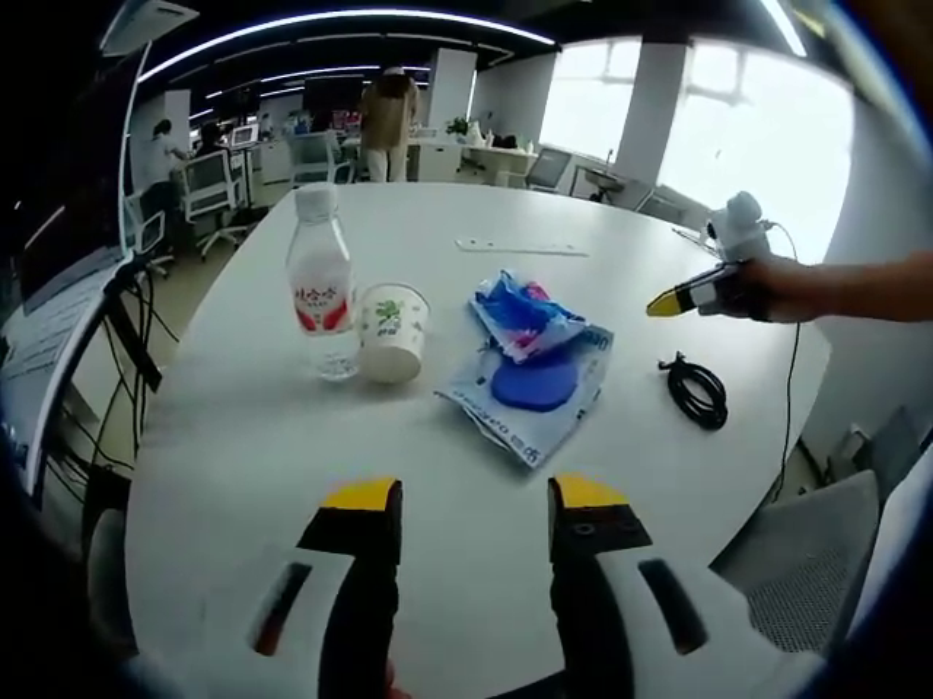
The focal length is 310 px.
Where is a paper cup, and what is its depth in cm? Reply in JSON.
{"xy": [389, 338], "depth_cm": 24.9}
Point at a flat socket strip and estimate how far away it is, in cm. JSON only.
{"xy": [516, 251], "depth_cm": 56.3}
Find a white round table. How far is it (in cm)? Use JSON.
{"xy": [233, 452], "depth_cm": 18.9}
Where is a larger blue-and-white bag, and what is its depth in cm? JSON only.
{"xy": [528, 395], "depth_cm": 28.1}
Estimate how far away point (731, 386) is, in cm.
35.4
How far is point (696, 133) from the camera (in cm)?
170.6
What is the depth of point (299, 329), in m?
0.32
